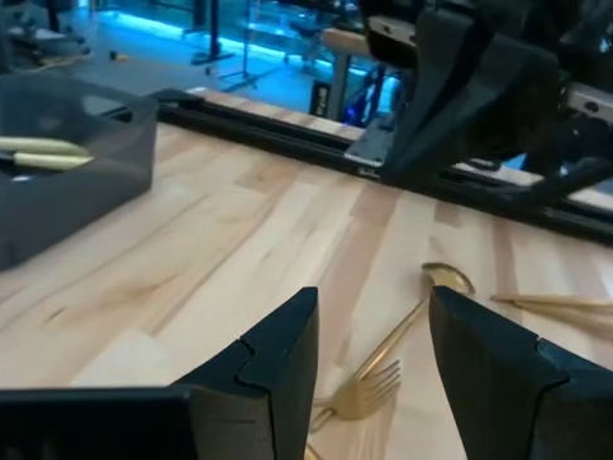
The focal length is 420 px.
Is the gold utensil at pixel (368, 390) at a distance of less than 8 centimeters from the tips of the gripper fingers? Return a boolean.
False
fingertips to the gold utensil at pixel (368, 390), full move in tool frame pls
Right: 0.9 centimeters, down: 12.2 centimeters, forward: 11.0 centimeters
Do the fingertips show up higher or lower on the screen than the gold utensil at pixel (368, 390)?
Higher
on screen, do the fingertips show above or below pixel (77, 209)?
Below
